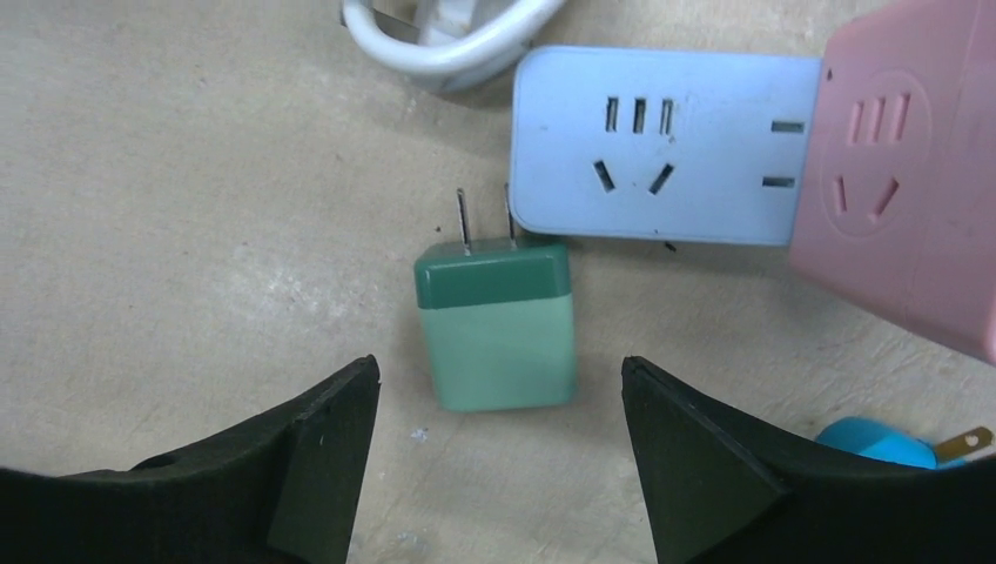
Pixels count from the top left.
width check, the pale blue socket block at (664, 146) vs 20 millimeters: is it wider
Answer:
yes
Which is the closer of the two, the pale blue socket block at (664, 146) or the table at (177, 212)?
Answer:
That would be the pale blue socket block.
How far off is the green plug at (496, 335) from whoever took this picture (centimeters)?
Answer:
Looks like 13.9 centimeters.
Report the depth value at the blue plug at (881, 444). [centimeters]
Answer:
Depth: 15.2 centimeters.
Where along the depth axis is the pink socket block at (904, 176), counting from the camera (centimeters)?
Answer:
Its depth is about 8.7 centimeters.
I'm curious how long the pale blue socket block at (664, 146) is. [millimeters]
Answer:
About 70 millimeters, I think.
